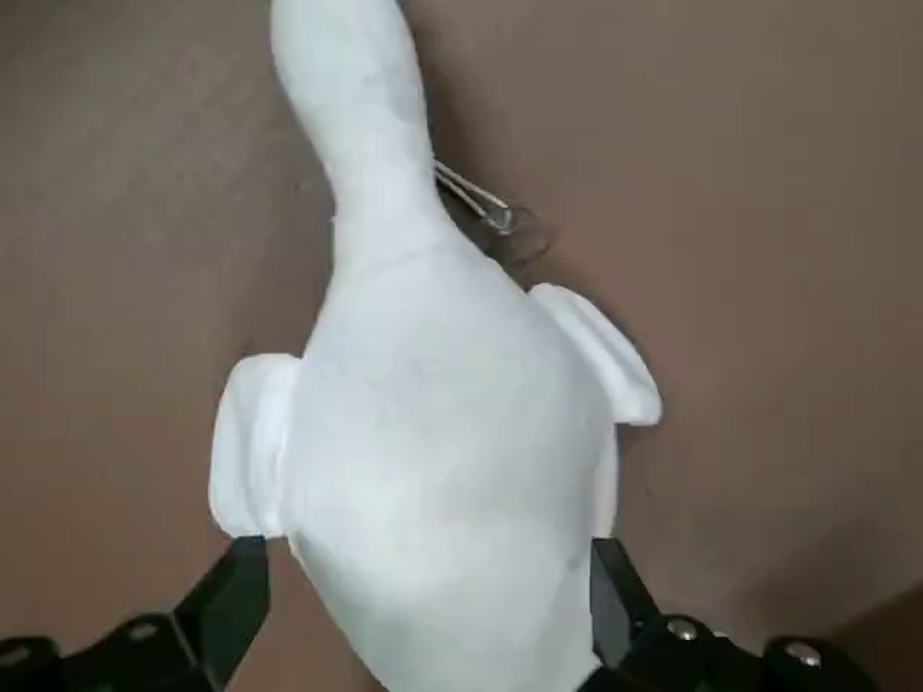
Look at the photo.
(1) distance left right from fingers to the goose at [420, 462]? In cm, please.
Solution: About 0.3 cm to the left.
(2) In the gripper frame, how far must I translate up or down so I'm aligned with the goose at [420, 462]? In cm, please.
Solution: Estimate: 2.3 cm up.
